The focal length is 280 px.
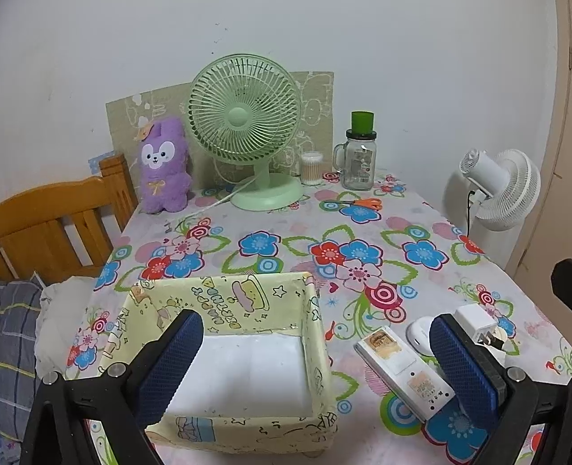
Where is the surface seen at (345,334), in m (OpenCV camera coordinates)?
(0.071, 0.124, 0.313)

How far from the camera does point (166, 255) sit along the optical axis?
1.554 feet

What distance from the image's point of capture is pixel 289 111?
1.487 ft

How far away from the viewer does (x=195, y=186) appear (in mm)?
713

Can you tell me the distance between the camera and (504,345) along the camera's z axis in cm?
24.9

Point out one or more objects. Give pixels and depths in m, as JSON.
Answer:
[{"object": "bar", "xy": [404, 373], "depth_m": 0.238}, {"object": "white floor fan", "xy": [504, 189], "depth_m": 0.640}, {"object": "yellow fabric box", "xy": [241, 350], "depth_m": 0.295}, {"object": "purple plush", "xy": [163, 167], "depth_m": 0.573}, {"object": "green lid", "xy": [362, 123], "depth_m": 0.563}, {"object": "cotton swab jar", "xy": [312, 168], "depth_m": 0.665}]

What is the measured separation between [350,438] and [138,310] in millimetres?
252

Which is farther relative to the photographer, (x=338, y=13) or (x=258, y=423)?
(x=338, y=13)

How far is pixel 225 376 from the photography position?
0.268 m

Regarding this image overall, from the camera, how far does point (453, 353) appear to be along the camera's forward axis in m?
0.080

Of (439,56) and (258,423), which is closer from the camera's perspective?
(258,423)

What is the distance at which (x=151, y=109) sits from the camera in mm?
581

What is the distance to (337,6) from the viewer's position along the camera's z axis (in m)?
0.507

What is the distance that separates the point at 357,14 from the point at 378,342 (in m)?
0.730

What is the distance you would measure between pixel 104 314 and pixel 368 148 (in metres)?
0.624

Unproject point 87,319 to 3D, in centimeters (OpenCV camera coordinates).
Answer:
(-32.5, 13.6, 34.2)

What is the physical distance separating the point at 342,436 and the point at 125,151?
0.755 m

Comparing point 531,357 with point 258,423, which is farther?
point 531,357
